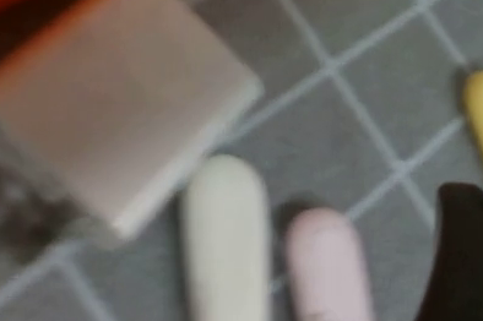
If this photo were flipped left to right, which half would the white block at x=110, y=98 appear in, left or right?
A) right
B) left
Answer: A)
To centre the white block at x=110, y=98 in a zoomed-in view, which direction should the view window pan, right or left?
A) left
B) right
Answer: A)
